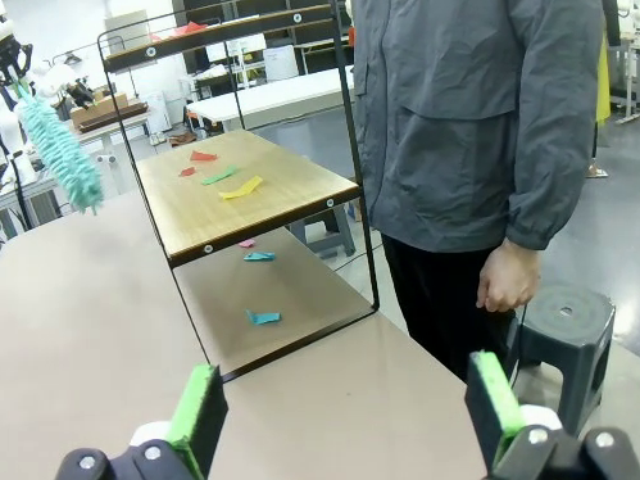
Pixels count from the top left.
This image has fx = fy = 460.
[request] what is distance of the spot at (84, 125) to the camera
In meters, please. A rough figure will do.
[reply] About 2.20 meters
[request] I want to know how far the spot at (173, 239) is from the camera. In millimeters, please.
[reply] About 429 millimeters
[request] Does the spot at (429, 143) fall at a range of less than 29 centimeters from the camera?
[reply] No
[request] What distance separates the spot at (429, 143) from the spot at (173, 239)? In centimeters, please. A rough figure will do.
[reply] About 36 centimeters
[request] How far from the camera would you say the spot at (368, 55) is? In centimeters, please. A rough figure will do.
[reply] About 66 centimeters
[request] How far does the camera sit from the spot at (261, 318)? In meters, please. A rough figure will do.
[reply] About 0.56 meters
